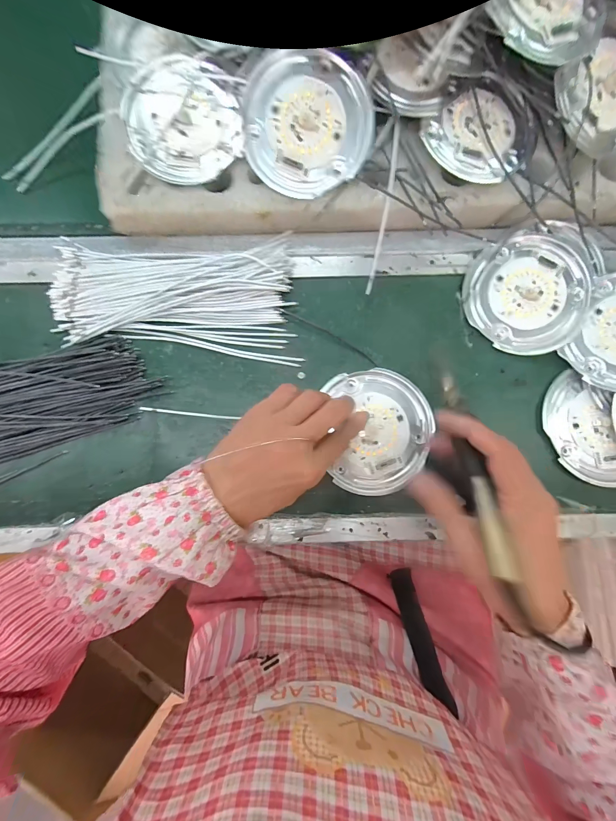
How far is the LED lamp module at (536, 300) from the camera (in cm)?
29.8
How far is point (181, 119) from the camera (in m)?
0.276
